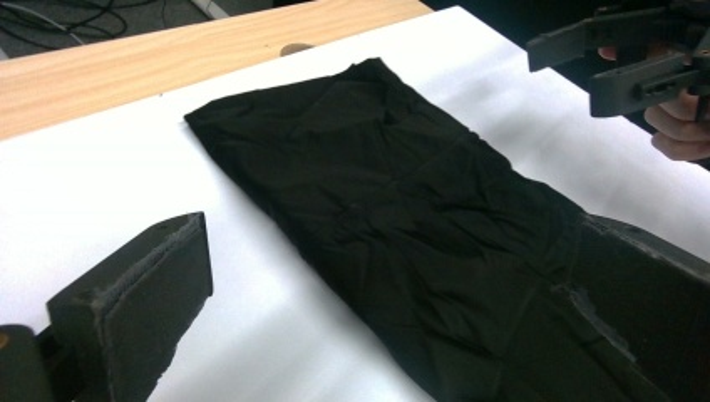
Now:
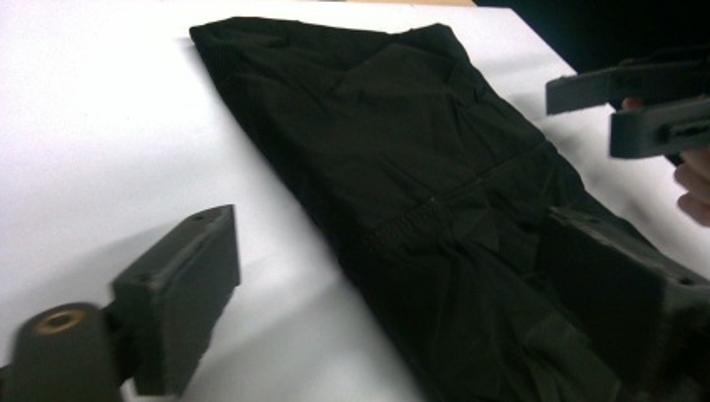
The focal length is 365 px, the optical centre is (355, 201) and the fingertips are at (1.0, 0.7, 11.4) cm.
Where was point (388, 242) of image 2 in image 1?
[324, 239]
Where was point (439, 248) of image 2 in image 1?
[357, 236]
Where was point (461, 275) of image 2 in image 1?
[375, 252]
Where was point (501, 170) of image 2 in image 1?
[428, 166]
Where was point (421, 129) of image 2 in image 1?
[358, 150]
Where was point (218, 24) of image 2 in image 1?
[200, 110]
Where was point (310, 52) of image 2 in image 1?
[270, 110]
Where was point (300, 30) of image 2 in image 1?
[260, 96]
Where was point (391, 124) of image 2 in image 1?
[334, 151]
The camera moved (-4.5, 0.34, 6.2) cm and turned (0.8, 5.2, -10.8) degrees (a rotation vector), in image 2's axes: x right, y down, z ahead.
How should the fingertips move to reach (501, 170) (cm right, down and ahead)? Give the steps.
Same point in image 1: (428, 166)
Lens distortion: small
With the camera's turn undone = (428, 166) rotated by (-0.8, -5.2, 10.8) degrees = (399, 183)
Parallax in x = 399 - 501 = -102 px
Pixels from centre = 399 - 355 = 44 px
Depth = (focal length · move right - pixels from centre · move ahead) / parallax = (365 · (-4.5) - 44 · 6.2) / (-102) = (-1642.5 - 272.8) / (-102) = -1915.3 / (-102) = 18.8 cm
Right of the camera = (x - centre x) · depth / focal length = (501 - 355) · 18.8 / 365 = 7.5 cm
Down from the camera = (y - centre y) · depth / focal length = (170 - 201) · 18.8 / 365 = -1.6 cm
Offset = (right, down, depth) - fingertips = (7.5, -1.6, 18.8) - (1.0, 0.7, 11.4) = (6.5, -2.3, 7.4) cm
Between the fingers? no
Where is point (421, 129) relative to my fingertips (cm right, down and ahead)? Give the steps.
Same point in image 1: (358, 150)
Lens distortion: small
With the camera's turn undone = (358, 150) rotated by (-0.8, -5.2, 10.8) degrees = (334, 153)
Parallax in x = 334 - 421 = -87 px
Pixels from centre = 334 - 355 = -21 px
Depth = (focal length · move right - pixels from centre · move ahead) / parallax = (365 · (-4.5) - (-21) · 6.2) / (-87) = (-1642.5 - (-130.2)) / (-87) = -1512.3 / (-87) = 17.4 cm
Right of the camera = (x - centre x) · depth / focal length = (421 - 355) · 17.4 / 365 = 3.1 cm
Down from the camera = (y - centre y) · depth / focal length = (129 - 201) · 17.4 / 365 = -3.4 cm
Offset = (right, down, depth) - fingertips = (3.1, -3.4, 17.4) - (1.0, 0.7, 11.4) = (2.1, -4.1, 6.0) cm
Between the fingers? no
